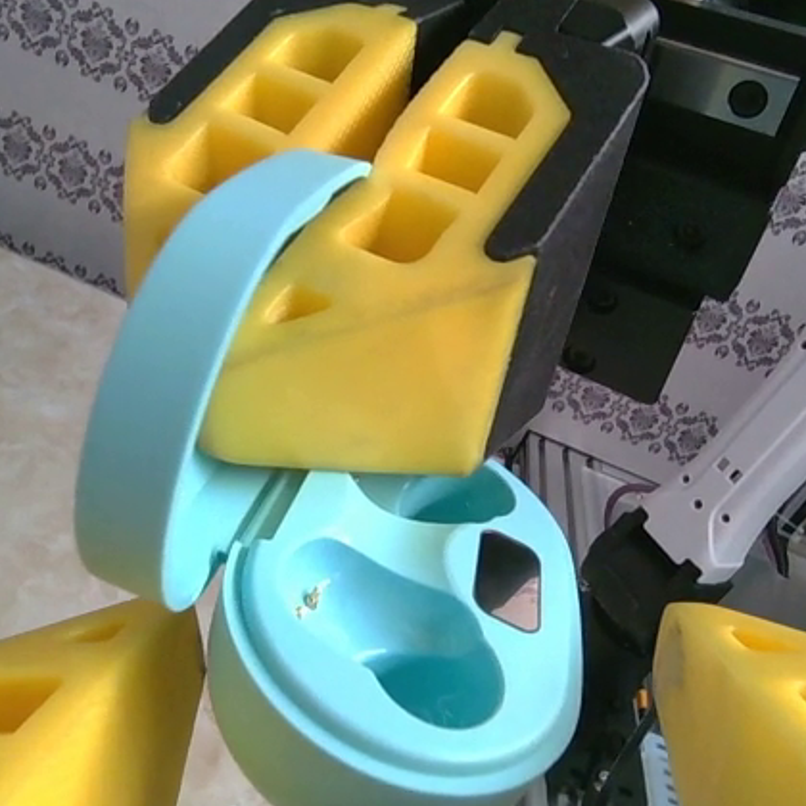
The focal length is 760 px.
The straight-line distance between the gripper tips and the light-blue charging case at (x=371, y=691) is 0.026 meters.
